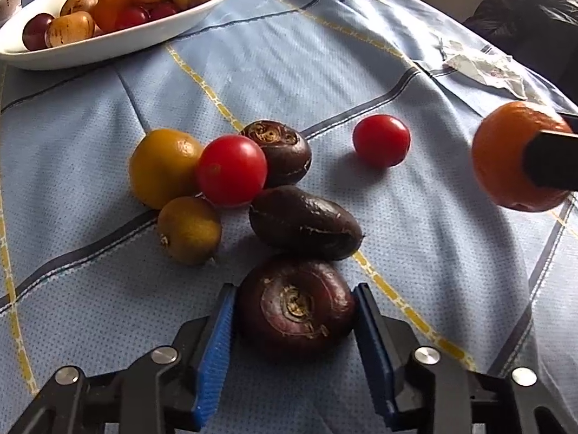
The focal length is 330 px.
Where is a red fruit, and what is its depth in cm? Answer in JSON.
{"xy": [381, 138], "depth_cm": 17.4}
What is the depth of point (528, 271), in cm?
15.2
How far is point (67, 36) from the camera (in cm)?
19.1
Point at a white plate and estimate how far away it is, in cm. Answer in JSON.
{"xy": [120, 43], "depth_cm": 19.6}
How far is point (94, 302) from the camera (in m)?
0.122
